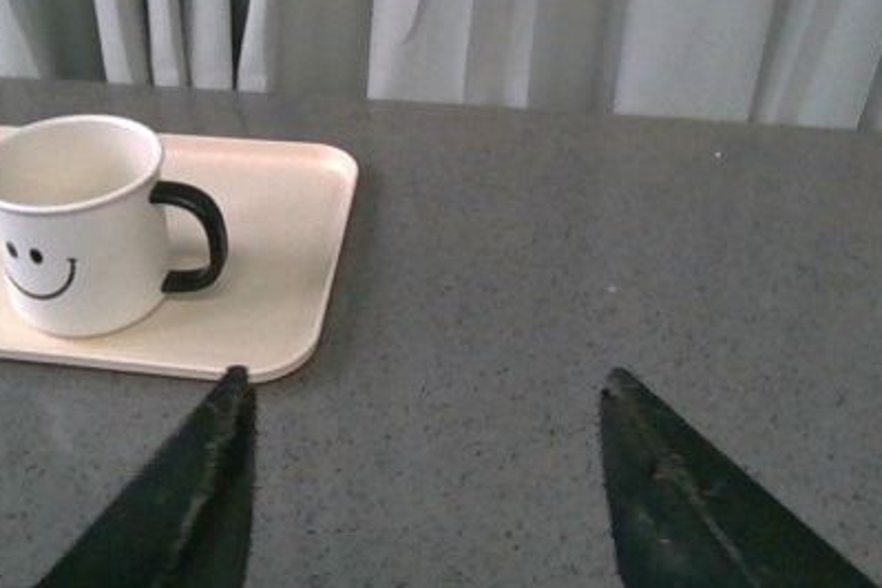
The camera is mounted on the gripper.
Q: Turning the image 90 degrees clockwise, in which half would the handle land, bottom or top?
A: top
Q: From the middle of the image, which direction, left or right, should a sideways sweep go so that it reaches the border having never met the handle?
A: right
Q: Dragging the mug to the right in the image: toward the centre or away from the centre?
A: toward the centre
